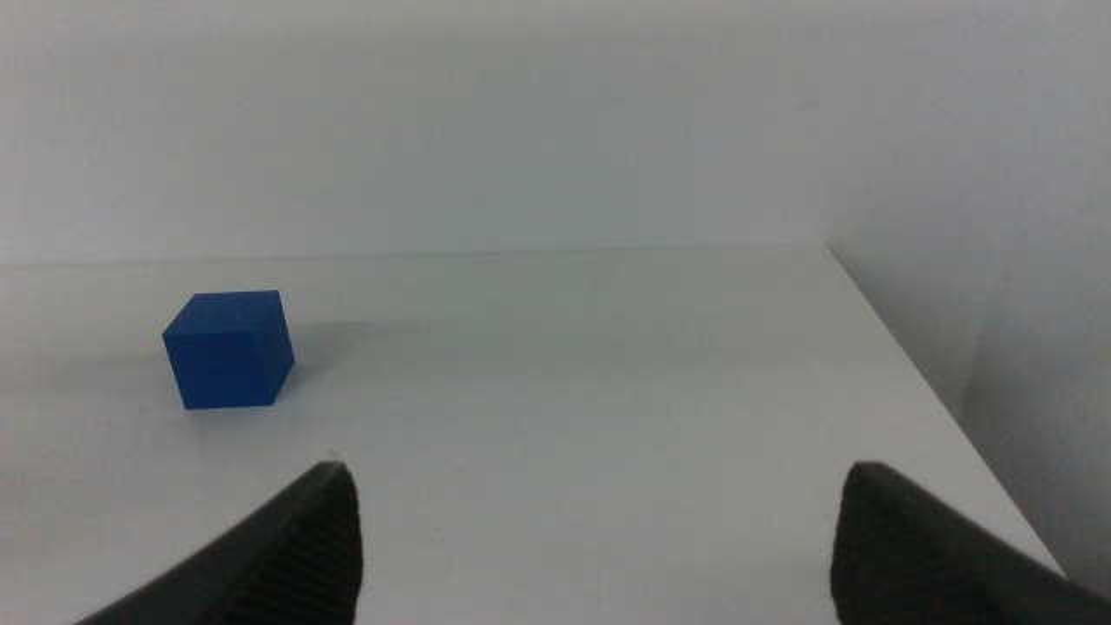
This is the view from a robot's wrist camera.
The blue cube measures 6.9 centimeters across.
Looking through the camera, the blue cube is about 43.4 centimeters away.
